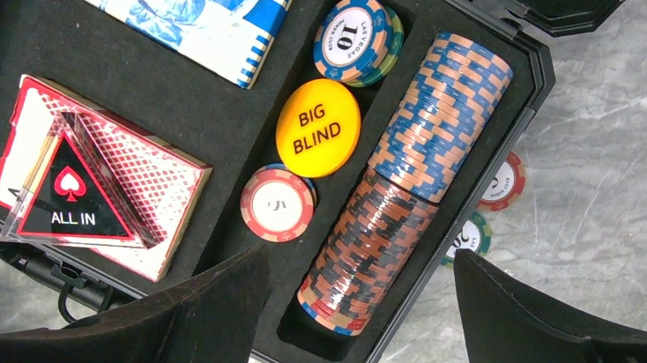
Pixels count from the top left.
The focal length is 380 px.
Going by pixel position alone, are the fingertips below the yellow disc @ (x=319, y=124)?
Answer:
Yes.
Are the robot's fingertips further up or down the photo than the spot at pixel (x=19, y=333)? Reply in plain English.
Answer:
In the photo, the robot's fingertips appear further up.
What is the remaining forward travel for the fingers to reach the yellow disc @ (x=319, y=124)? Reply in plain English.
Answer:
The yellow disc @ (x=319, y=124) lies ahead of the gripper tips, along the gripper axis, by 67 mm.
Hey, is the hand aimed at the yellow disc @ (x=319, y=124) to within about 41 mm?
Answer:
Yes
